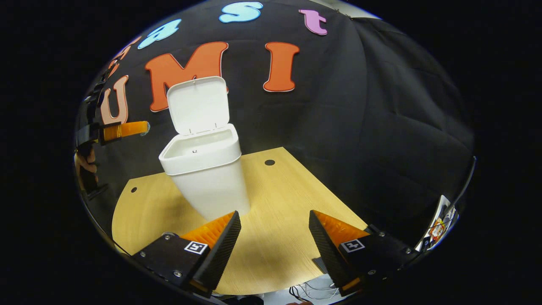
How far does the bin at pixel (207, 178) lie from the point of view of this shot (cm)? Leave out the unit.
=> 28.6
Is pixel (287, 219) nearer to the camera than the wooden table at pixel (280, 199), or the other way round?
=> pixel (287, 219)
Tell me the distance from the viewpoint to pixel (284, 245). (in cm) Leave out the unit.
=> 30.8
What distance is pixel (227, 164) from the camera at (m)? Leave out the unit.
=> 0.287
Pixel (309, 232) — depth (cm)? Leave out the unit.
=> 33.8
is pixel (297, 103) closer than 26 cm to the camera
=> Nope
